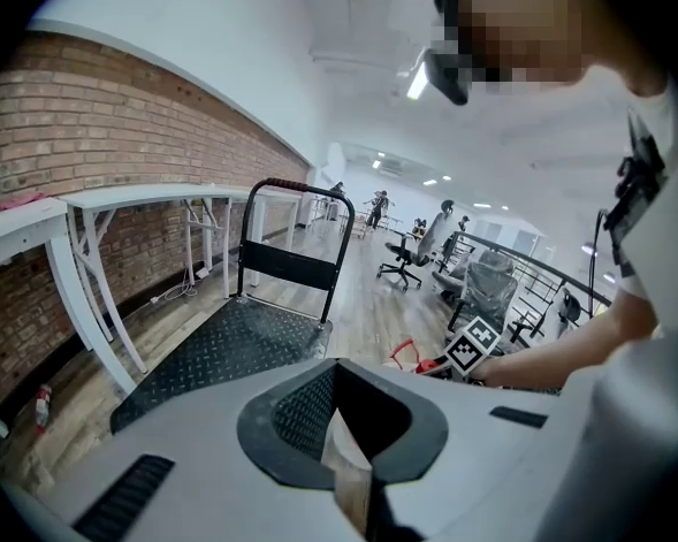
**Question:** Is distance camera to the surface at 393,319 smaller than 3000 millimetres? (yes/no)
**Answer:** Yes.

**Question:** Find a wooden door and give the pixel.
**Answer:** No wooden door in view.

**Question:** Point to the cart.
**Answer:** 231,342

